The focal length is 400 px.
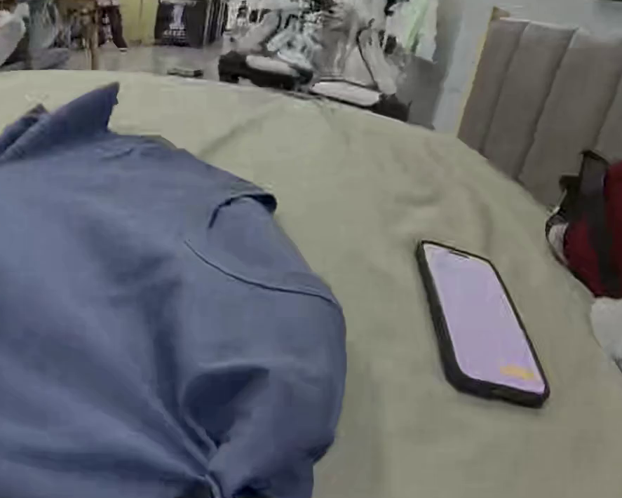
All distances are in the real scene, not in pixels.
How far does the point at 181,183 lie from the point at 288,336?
0.18 m

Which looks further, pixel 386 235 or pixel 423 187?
pixel 423 187

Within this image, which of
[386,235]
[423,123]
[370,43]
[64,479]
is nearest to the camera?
[64,479]

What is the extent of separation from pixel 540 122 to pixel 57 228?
804 millimetres

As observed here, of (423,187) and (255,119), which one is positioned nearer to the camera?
(423,187)

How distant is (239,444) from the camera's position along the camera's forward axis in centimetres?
10.6

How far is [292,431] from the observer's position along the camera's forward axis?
0.382 feet

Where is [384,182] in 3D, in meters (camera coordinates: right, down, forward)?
(0.089, -0.081, 0.477)

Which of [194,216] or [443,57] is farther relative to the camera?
[443,57]

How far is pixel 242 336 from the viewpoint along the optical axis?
14.3 centimetres

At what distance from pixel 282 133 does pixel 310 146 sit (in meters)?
0.06

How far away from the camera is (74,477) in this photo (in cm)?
9.2

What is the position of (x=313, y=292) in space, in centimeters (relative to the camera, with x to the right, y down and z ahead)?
(0.1, 1.9, 17.2)

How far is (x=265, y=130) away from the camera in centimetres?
55.4

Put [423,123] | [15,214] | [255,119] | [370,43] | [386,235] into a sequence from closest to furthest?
1. [15,214]
2. [386,235]
3. [255,119]
4. [370,43]
5. [423,123]

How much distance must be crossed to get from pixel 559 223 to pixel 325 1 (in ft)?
8.71

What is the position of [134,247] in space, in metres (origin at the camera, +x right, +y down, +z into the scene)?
(-0.085, -0.002, 0.182)

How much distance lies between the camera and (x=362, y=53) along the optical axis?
2.69 m

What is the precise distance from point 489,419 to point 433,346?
5.8cm

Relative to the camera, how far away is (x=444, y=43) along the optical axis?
9.328 feet

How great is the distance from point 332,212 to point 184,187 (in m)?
0.14

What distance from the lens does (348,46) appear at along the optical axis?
3.37 meters

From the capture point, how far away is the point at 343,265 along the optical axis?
288 mm
